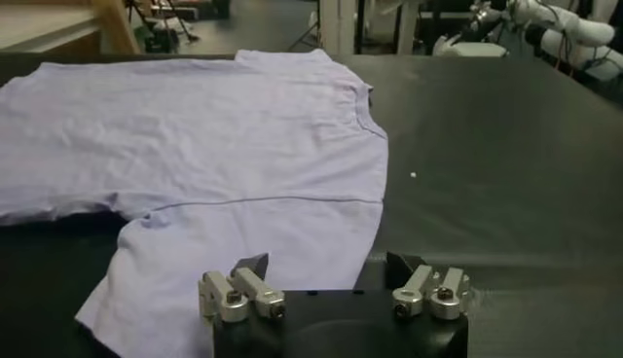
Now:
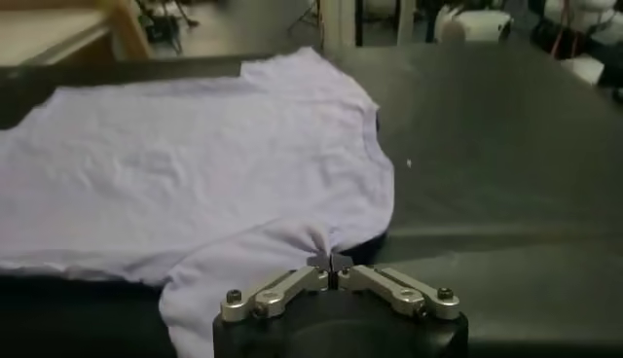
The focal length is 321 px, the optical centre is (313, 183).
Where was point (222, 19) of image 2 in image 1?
[223, 36]
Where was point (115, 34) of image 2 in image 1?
[104, 33]
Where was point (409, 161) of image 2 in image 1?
[413, 174]
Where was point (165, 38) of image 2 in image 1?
[164, 49]
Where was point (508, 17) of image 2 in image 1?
[504, 50]
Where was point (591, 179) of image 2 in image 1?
out of view
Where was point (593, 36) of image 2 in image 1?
[588, 71]
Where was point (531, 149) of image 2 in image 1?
[553, 164]
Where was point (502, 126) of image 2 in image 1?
[517, 139]
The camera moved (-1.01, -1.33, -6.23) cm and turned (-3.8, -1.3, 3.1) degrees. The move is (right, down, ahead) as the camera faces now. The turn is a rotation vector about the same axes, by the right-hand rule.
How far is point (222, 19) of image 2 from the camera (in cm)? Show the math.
Match in image 1: (223, 36)
Lens distortion: small
With the camera's turn undone = (223, 36) rotated by (3.8, 1.3, -3.1) degrees = (219, 16)
Parallax in x = 219 - 222 = -3 px, too small to triangulate
Depth by eye: about 383.3 cm
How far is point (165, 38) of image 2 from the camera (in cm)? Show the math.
Match in image 1: (164, 49)
Lens distortion: small
With the camera's turn undone = (164, 49) rotated by (3.8, 1.3, -3.1) degrees = (161, 33)
Parallax in y = 33 - 38 = -5 px, too small to triangulate
Depth by eye: about 343.5 cm
